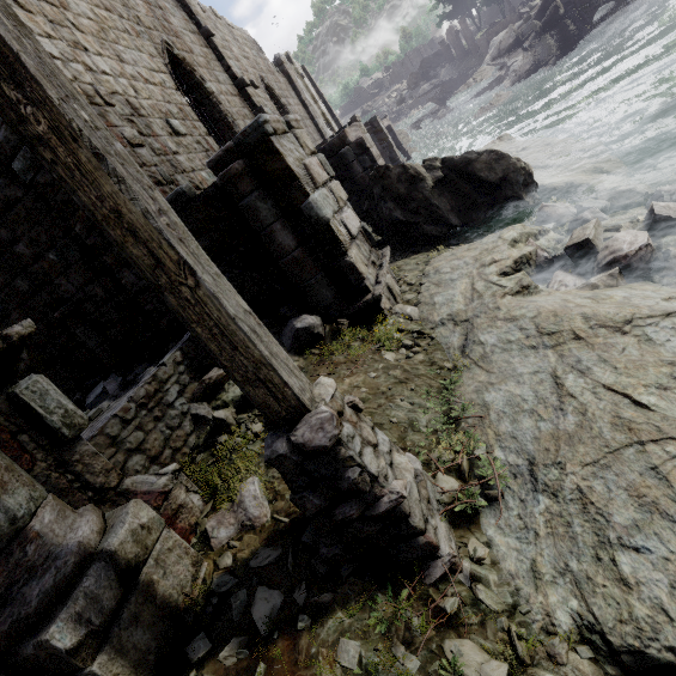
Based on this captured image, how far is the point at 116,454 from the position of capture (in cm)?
393

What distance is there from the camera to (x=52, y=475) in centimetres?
299

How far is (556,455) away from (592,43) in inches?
1333

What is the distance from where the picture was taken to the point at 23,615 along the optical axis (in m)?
2.24

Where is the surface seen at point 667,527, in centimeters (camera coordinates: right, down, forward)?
(195, 111, 236)

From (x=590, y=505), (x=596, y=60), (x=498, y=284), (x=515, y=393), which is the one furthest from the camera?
(x=596, y=60)

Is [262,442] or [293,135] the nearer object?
[262,442]

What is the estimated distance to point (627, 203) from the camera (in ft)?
24.3

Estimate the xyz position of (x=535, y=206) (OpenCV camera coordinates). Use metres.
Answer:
(4.84, -3.25, 9.34)

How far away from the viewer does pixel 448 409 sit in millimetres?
4332

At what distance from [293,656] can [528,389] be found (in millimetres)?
2931

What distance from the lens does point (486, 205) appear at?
9272mm

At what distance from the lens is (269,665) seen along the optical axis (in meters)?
2.41

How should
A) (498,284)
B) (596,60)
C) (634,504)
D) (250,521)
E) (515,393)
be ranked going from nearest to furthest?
(634,504), (250,521), (515,393), (498,284), (596,60)

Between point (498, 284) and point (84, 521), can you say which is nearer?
point (84, 521)

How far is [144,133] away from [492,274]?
22.8ft

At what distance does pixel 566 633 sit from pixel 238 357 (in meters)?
2.44

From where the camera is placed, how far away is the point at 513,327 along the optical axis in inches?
186

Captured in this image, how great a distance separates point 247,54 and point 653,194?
17322 mm

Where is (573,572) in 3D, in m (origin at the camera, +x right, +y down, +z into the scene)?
(1.48, 1.47, 2.50)

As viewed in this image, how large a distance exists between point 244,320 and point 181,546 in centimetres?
202

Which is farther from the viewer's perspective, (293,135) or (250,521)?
(293,135)

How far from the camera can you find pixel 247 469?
13.2ft
